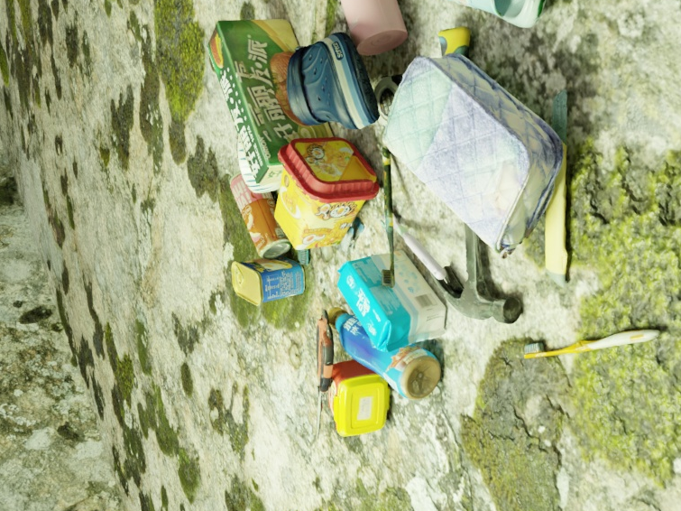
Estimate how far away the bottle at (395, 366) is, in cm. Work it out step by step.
Edges: (328, 317), (442, 374)
Real size ≈ 17.0 cm
Size in pixels = √((442 − 328)² + (374 − 317)²) = 127 px
Focal length ≈ 830 px
Depth = focal length × real size / size in pixels = 830 × 17.0 / 127 = 111.1 cm
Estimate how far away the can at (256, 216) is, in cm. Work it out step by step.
Edges: (239, 174), (276, 257)
Real size ≈ 14.9 cm
Size in pixels = √((276 − 239)² + (257 − 174)²) = 91 px
Depth = focal length × real size / size in pixels = 830 × 14.9 / 91 = 135.9 cm
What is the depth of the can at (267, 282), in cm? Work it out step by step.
Edges: (232, 283), (304, 278)
Real size ≈ 11.7 cm
Size in pixels = √((304 − 232)² + (283 − 278)²) = 72 px
Depth = focal length × real size / size in pixels = 830 × 11.7 / 72 = 134.9 cm
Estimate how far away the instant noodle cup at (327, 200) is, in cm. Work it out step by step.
Edges: (327, 137), (327, 246)
Real size ≈ 14.5 cm
Size in pixels = 246 − 137 = 109 px
Depth = focal length × real size / size in pixels = 830 × 14.5 / 109 = 110.4 cm
